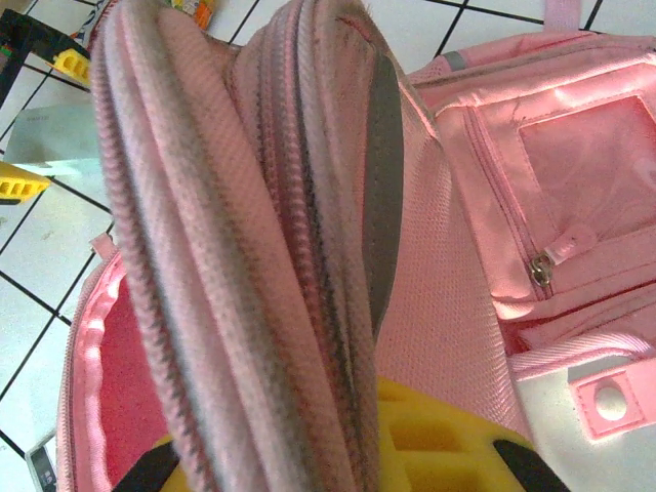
What's the distance from my viewpoint to point (110, 69) (centimetres)?
Answer:
about 6.6 centimeters
How far from point (339, 402) is point (279, 252) (centimetres)?
Answer:
about 2.5 centimeters
depth of point (85, 381) relative to point (240, 77), how much more
[centimetres]
Answer:
about 12.7 centimeters
Work out how far point (279, 252) is from the camera's viewpoint. [centimetres]
Answer:
about 6.2 centimeters
Please tell me the depth of point (248, 117) as seen from the camera. [centimetres]
Answer:
about 7.3 centimeters
Point (339, 402) or point (396, 28): which one is nearer the camera?
Answer:
point (339, 402)
